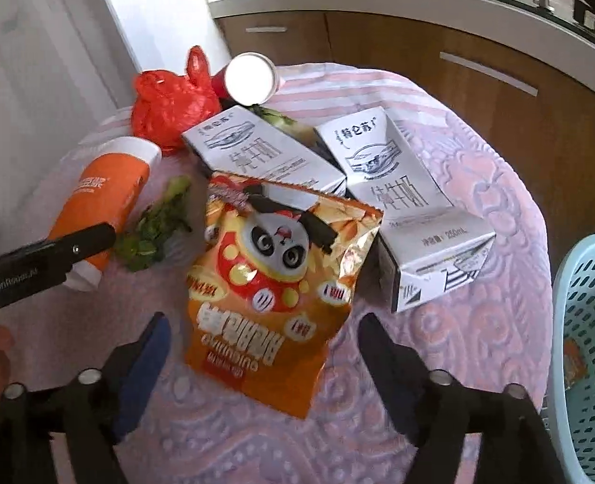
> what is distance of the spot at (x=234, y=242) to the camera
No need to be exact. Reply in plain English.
14 centimeters.
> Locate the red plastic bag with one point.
(x=169, y=107)
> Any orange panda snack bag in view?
Yes.
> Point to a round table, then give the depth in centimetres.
(x=268, y=482), 10 centimeters
